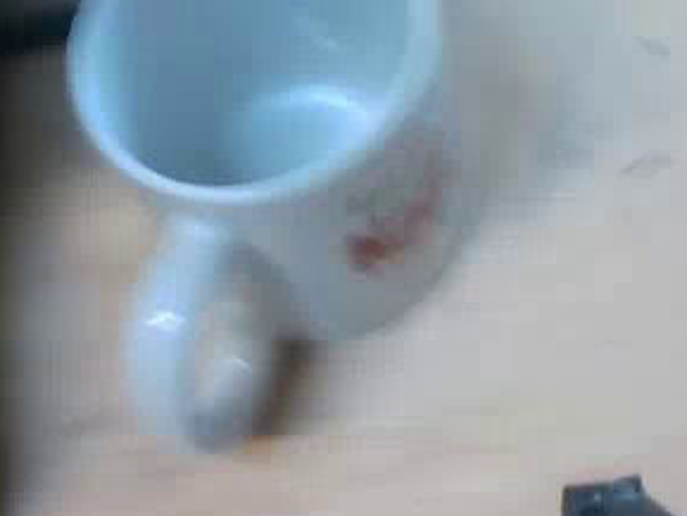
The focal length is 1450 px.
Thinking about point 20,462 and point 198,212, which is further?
point 20,462

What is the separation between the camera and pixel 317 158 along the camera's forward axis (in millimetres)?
397

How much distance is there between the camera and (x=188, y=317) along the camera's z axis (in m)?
0.313

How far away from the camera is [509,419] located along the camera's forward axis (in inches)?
14.72

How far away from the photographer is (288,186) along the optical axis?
11.97 inches

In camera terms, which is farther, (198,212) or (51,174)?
(51,174)

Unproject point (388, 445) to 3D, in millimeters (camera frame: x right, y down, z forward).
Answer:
(12, 49, 376)

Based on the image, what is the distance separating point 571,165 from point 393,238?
0.247ft

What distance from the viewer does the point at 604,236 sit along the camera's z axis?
39.0 cm

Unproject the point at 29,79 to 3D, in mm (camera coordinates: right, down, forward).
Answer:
(-96, -55, 444)

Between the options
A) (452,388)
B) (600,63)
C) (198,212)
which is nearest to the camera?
(198,212)

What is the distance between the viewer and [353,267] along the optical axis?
0.348 metres

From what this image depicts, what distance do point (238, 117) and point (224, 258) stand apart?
0.265ft

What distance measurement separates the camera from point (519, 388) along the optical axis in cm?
37.7

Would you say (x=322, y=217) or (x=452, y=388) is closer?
(x=322, y=217)

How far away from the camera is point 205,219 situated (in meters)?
0.314

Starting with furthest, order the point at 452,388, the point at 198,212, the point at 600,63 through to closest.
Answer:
1. the point at 600,63
2. the point at 452,388
3. the point at 198,212

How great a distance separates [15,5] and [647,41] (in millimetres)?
185

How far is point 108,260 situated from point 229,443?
7.0 cm

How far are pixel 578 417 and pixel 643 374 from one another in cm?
2.0

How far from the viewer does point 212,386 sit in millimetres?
368

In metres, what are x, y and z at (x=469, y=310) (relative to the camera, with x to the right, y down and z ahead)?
(0.033, 0.014, 0.388)

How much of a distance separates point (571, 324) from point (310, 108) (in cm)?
9.1
